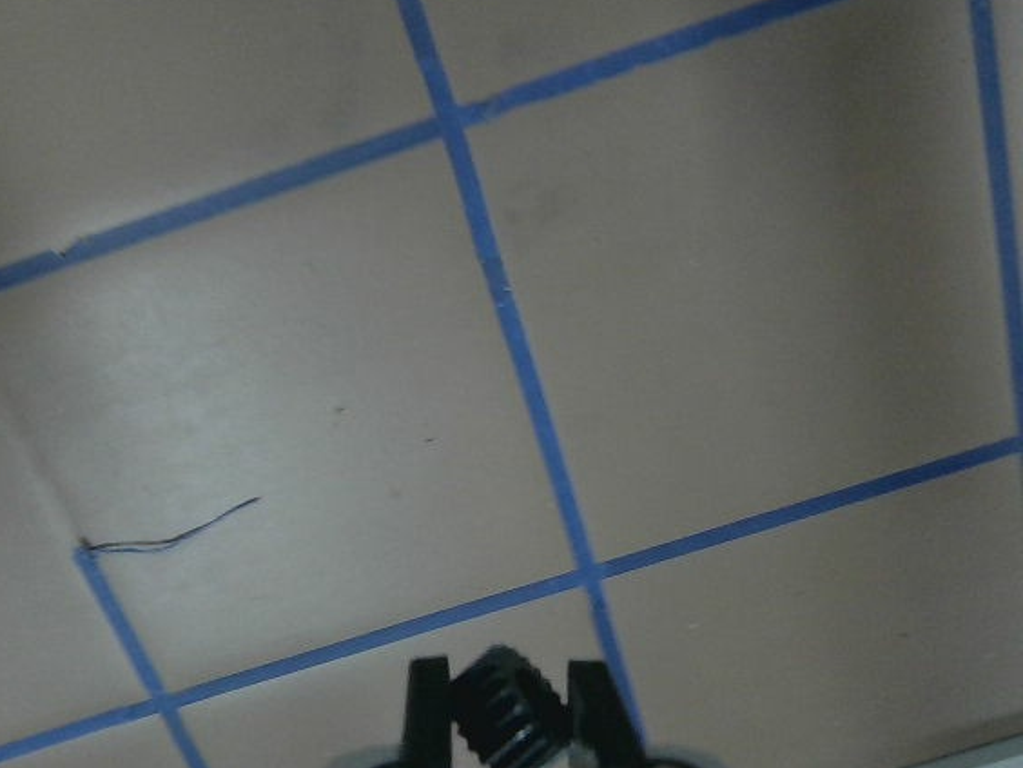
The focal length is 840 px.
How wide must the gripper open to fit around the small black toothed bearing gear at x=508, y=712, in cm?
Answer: 2.0
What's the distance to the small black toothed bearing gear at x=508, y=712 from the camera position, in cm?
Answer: 14.5
